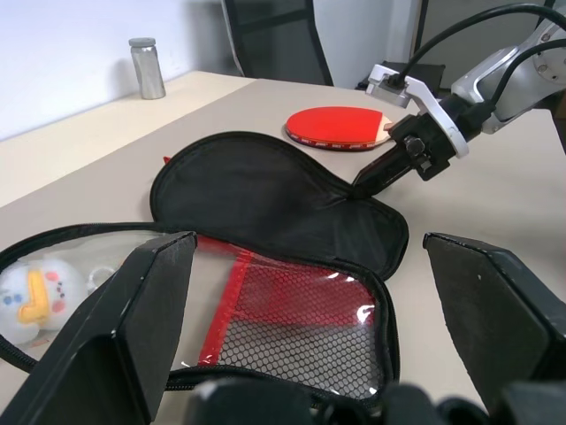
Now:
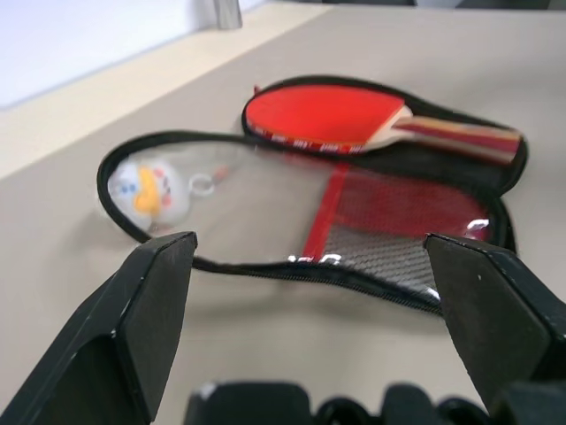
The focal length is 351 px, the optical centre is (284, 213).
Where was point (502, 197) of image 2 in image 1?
[386, 283]
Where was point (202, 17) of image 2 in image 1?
[125, 85]
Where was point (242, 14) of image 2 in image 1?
[165, 83]
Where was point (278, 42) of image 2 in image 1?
[198, 115]
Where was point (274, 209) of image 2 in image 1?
hidden
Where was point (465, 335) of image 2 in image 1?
on the gripper
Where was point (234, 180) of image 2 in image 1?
hidden
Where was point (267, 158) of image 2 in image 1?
hidden
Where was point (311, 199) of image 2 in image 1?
[212, 293]
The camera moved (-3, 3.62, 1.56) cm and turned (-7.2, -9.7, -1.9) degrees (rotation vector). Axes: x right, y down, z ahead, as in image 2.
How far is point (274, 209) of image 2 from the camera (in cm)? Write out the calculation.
Same point in image 1: hidden, so can't triangulate
Depth by eye ≈ 25.6 cm
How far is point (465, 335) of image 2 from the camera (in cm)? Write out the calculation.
Same point in image 1: it moves with the camera, so can't triangulate
Depth by eye ≈ 8.1 cm
